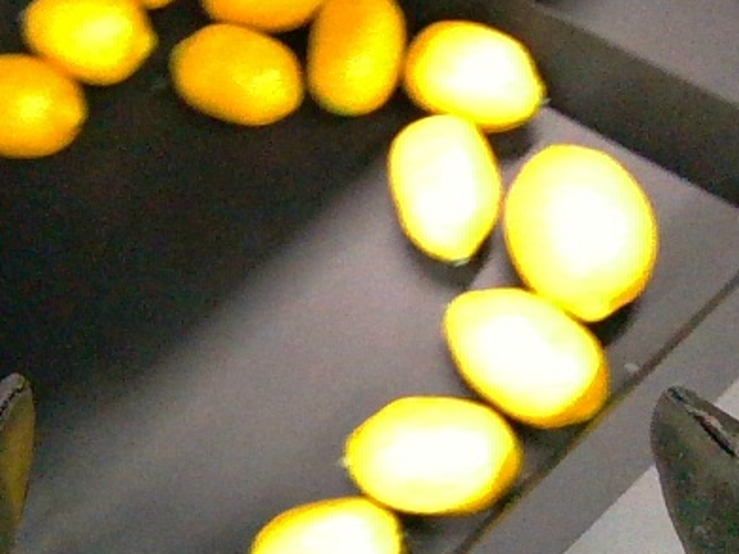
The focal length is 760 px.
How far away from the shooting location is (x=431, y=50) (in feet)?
1.396

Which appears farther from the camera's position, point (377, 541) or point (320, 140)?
point (320, 140)

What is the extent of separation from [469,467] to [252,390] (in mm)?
136

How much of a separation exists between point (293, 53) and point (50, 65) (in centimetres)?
16.0

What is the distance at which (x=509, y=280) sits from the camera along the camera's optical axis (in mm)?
405

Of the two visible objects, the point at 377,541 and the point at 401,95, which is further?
the point at 401,95

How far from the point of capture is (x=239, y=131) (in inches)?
18.32

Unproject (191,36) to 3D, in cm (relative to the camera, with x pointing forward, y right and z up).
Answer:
(46.3, -11.3, 15.3)

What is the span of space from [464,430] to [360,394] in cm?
7.8

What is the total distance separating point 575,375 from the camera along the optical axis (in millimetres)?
339

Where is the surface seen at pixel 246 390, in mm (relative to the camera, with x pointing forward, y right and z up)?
(412, -68, -62)

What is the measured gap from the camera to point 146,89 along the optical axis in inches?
19.03

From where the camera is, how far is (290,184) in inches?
17.68

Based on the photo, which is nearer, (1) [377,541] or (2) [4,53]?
(1) [377,541]

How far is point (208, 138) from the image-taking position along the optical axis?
1.530ft

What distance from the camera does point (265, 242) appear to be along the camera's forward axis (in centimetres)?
44.0

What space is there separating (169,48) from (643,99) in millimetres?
295

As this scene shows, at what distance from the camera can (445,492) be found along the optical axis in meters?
0.328

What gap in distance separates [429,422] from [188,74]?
25.4cm

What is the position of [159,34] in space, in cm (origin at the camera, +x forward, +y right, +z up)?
(49.5, -14.3, 16.6)

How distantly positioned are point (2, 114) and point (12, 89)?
17 millimetres
